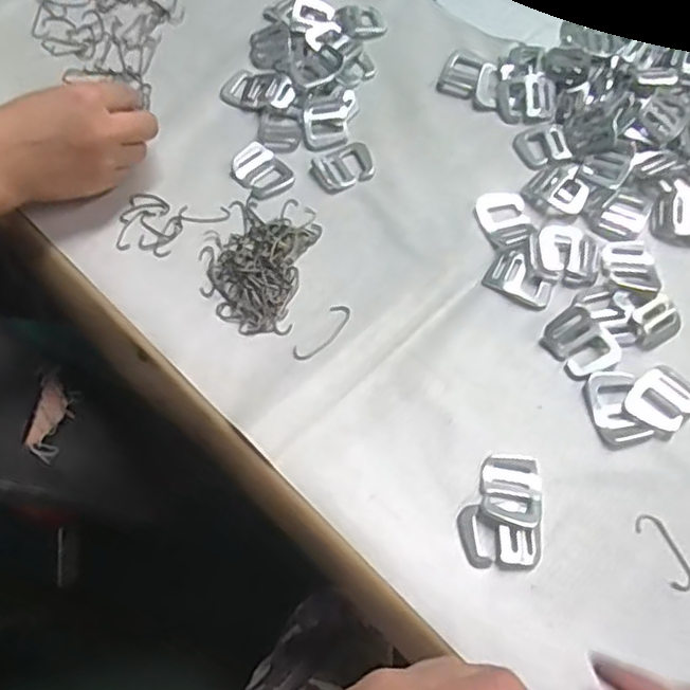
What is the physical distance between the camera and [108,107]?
0.46m

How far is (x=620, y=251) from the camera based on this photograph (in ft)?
1.53

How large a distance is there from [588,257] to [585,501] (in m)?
0.17

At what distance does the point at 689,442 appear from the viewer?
40.7 centimetres

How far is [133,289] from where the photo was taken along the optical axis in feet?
1.55

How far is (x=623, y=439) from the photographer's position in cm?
40.9

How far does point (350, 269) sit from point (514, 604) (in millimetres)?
234

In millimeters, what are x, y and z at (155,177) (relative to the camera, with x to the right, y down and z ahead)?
(-141, -125, 509)

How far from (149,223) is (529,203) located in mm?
272

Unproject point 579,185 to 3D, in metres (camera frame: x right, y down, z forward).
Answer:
(0.166, -0.113, 0.485)

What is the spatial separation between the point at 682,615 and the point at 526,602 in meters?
0.08

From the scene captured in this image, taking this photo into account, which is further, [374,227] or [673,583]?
[374,227]

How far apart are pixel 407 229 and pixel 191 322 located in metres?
0.16

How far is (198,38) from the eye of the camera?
0.57m

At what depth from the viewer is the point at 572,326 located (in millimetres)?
434

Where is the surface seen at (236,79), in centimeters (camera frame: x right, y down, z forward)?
(-8.7, -21.2, 54.7)

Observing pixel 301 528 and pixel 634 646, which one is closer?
pixel 634 646

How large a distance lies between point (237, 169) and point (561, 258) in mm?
241

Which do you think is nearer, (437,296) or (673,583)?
(673,583)

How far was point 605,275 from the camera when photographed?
0.46 metres

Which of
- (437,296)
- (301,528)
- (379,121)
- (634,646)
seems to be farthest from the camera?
(379,121)

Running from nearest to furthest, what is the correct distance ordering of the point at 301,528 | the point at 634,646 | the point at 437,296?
the point at 634,646
the point at 301,528
the point at 437,296

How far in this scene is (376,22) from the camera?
577 mm
